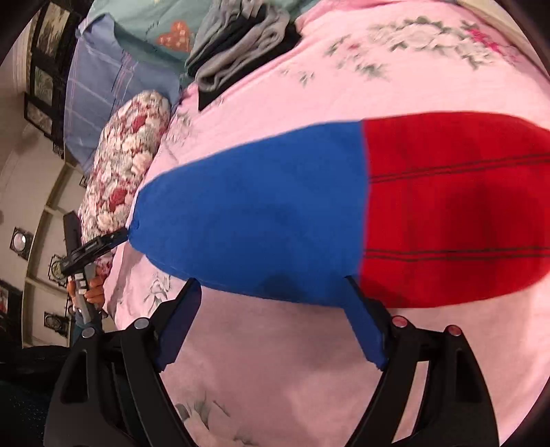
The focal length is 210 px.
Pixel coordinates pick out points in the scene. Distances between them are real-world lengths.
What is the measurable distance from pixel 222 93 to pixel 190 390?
0.523m

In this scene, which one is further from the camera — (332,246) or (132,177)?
(132,177)

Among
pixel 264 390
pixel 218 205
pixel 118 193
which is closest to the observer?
pixel 264 390

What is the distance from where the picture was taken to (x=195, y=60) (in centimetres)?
35.5

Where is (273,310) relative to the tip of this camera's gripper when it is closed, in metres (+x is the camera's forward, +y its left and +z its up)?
(0.021, 0.000, -0.028)

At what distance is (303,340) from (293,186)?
0.115 meters

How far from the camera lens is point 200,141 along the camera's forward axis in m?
0.399

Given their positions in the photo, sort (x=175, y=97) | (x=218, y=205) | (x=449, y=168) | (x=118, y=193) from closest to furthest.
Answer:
(x=449, y=168) → (x=218, y=205) → (x=118, y=193) → (x=175, y=97)

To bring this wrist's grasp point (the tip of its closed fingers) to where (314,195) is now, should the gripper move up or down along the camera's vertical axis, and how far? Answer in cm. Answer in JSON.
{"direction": "up", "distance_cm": 5.8}

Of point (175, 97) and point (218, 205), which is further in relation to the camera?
point (175, 97)

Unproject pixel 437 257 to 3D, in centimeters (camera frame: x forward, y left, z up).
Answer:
(8.9, -9.0, -1.8)

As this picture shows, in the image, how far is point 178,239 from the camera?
0.237 metres

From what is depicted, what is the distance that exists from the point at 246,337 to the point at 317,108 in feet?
0.840

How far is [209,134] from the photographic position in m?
0.386

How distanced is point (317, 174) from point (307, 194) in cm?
1.8

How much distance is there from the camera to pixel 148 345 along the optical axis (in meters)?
0.062

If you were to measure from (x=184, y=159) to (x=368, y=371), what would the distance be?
46.9 centimetres

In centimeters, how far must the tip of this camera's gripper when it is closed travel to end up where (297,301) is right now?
2.3

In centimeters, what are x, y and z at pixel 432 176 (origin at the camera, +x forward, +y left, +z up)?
(10.3, -10.1, 3.1)

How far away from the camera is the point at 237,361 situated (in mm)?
143

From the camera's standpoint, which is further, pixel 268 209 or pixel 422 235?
pixel 268 209

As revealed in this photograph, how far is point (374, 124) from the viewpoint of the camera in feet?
0.463

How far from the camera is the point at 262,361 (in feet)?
0.433

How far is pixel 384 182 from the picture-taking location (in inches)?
4.92

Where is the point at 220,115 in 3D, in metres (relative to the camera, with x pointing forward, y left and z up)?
(0.389, 0.107, 0.226)

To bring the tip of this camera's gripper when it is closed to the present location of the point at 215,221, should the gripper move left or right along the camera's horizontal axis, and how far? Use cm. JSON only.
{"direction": "left", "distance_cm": 5.8}

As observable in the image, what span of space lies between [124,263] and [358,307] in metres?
0.527
